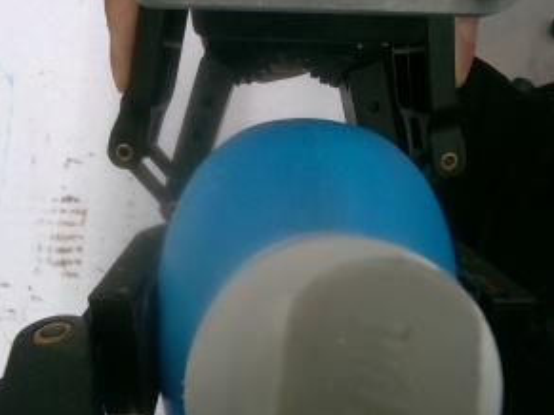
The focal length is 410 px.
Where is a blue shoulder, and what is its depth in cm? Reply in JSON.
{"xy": [303, 197], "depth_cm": 7.0}
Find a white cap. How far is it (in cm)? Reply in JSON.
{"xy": [341, 347], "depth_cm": 5.4}
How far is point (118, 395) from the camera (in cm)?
7.7
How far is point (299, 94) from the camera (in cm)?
37.0
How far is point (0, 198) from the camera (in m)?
0.362
